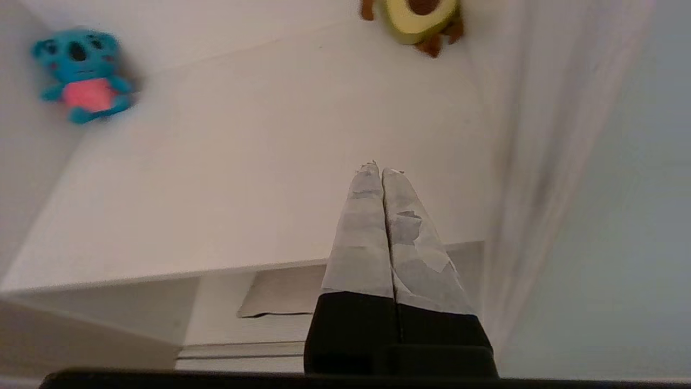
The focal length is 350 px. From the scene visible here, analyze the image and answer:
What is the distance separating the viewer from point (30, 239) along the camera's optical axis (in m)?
0.587

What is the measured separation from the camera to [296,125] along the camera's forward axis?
56.9cm

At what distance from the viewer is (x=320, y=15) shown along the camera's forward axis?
25.56 inches

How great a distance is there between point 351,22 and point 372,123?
276mm

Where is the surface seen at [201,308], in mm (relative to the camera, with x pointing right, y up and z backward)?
(-408, -313, -969)

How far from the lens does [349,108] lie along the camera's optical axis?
556 millimetres

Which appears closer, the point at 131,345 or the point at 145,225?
the point at 145,225

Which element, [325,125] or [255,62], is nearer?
[325,125]

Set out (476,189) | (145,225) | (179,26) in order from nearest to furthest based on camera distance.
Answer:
(476,189) < (145,225) < (179,26)

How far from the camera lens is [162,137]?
0.658 metres

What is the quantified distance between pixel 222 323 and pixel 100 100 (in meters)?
0.603

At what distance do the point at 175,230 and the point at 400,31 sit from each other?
455 mm

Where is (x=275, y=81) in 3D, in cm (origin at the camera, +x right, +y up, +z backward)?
(-13.8, 21.9, -66.1)

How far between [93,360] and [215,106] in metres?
0.554

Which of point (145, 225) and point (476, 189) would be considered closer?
point (476, 189)

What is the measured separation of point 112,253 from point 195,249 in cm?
14.6

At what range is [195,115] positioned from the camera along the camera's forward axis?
668 mm

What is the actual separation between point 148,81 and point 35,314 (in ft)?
1.668

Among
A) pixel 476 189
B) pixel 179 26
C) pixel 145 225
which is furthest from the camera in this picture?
pixel 179 26

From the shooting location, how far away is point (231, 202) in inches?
19.97

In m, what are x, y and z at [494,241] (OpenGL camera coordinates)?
(0.154, -0.048, -0.363)

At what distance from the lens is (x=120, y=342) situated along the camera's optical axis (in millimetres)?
747

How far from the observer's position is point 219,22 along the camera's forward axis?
66.2 centimetres
